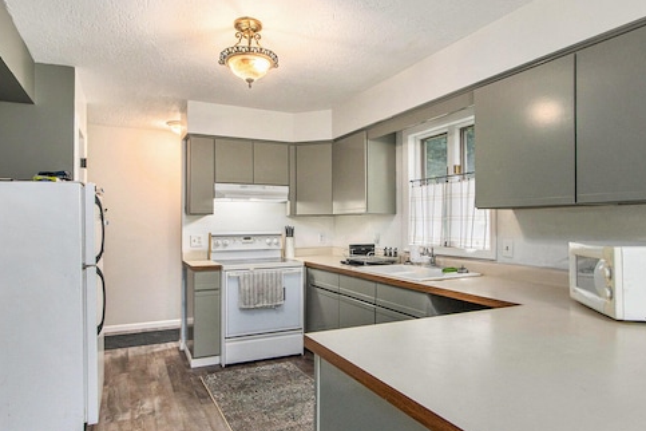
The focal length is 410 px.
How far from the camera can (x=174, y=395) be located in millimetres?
2828

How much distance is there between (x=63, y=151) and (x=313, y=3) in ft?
6.67

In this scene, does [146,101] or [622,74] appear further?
[146,101]

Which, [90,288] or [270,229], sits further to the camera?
[270,229]

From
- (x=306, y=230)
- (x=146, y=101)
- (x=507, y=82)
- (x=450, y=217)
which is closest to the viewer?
(x=507, y=82)

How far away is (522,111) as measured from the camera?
2.18 meters

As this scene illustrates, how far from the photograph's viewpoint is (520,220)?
8.26 ft

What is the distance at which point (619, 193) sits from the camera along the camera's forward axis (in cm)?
172

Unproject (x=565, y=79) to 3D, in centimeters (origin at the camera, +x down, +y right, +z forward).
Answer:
(-63, 113, 198)

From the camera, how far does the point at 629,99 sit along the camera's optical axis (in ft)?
5.63

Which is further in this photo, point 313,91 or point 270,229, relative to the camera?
point 270,229

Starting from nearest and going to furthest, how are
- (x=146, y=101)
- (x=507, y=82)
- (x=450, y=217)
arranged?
(x=507, y=82)
(x=450, y=217)
(x=146, y=101)

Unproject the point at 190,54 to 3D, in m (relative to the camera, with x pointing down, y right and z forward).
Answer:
(-1.06, -0.88, 2.78)

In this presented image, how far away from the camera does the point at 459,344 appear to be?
1.12 metres

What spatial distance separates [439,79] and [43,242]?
2574mm

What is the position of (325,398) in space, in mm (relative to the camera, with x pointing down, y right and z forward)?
(533, 8, 1159)

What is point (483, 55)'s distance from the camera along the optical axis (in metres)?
2.44

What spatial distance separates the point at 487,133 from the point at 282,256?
2.46m

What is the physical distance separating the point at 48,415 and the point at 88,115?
3020mm

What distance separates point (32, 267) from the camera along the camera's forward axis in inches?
85.9

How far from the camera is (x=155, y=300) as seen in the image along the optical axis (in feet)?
15.5

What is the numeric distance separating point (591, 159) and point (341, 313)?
1.99m

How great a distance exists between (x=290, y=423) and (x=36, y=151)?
2504 mm
